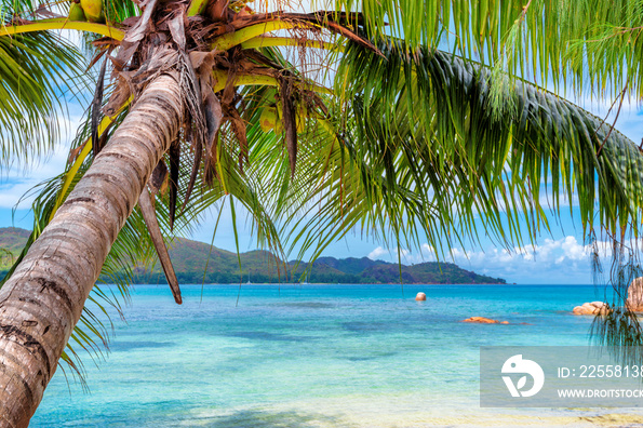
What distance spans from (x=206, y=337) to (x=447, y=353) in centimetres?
1053

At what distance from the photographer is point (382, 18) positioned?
2451 millimetres

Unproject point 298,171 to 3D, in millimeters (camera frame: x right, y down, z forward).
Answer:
(-208, -388, 4722)

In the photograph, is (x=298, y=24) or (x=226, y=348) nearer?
(x=298, y=24)

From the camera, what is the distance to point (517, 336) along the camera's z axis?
22.5 metres

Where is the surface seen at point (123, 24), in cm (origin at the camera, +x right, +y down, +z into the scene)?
(-113, -108, 296)

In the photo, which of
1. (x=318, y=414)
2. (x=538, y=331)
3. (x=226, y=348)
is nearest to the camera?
(x=318, y=414)

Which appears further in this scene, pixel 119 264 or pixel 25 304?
pixel 119 264

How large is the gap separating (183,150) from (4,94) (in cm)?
136

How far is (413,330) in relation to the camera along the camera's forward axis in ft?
82.6

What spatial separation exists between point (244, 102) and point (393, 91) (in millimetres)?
1294

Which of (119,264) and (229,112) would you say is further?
(119,264)

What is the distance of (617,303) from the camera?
2.83 metres

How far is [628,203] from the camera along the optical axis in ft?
9.68

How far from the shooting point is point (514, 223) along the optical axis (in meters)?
3.44

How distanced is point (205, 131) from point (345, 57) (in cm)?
109

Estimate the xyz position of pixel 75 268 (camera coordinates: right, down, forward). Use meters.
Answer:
(-0.59, 0.13, 1.23)

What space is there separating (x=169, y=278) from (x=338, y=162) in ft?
7.18

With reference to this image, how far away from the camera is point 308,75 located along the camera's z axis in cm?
306

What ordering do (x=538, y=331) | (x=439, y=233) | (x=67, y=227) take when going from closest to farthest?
1. (x=67, y=227)
2. (x=439, y=233)
3. (x=538, y=331)

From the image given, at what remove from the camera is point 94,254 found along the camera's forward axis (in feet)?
4.33

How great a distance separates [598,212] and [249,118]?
256 cm

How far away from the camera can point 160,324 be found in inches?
1079
